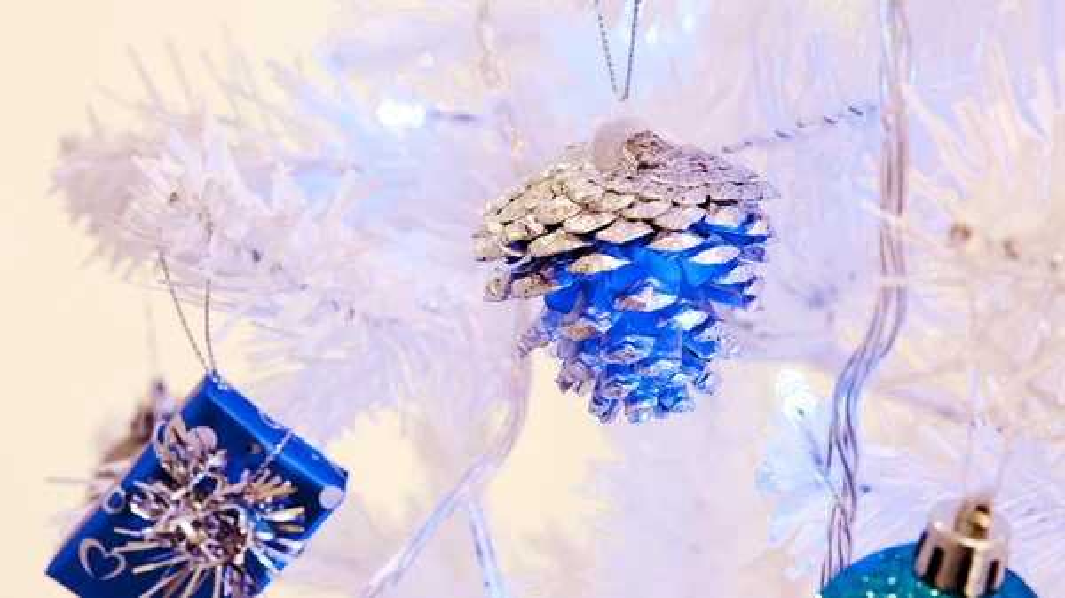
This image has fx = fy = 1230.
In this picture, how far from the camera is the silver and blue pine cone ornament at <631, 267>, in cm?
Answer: Around 21.3 cm
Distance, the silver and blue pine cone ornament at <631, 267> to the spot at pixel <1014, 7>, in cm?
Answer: Around 9.4 cm
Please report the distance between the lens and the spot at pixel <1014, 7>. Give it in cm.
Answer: Around 23.7 cm
